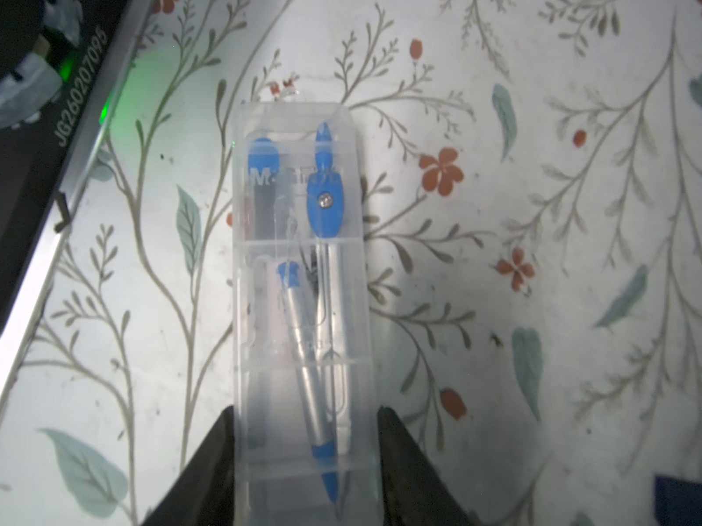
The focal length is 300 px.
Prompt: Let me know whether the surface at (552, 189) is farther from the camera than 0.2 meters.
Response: no

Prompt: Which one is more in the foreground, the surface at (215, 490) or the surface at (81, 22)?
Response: surface at (215, 490)

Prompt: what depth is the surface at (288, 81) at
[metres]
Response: 0.114

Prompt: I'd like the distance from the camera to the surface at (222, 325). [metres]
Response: 0.099

